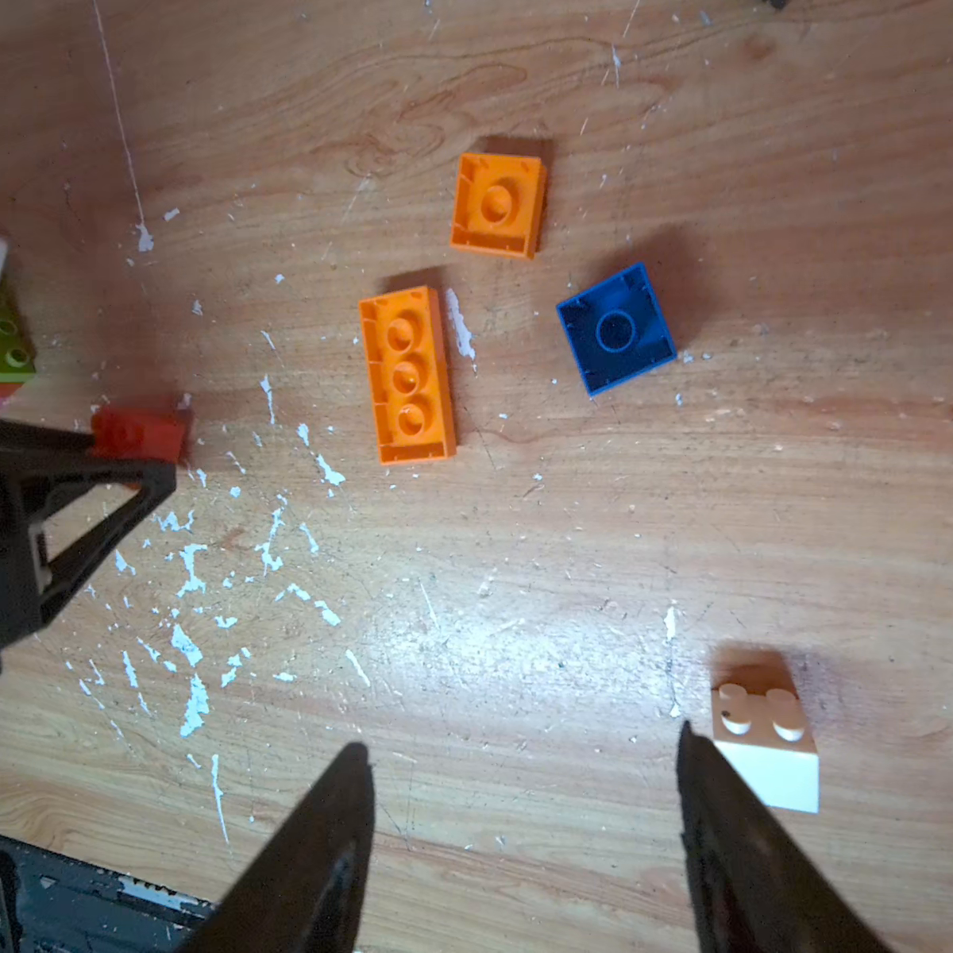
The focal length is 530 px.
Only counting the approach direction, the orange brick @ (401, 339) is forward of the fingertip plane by 15.6 cm.
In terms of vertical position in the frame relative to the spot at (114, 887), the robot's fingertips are further up.
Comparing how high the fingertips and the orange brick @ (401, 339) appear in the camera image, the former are lower.
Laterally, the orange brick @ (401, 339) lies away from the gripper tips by 5.3 cm left.
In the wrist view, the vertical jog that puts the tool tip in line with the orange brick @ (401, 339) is 3.2 cm up.
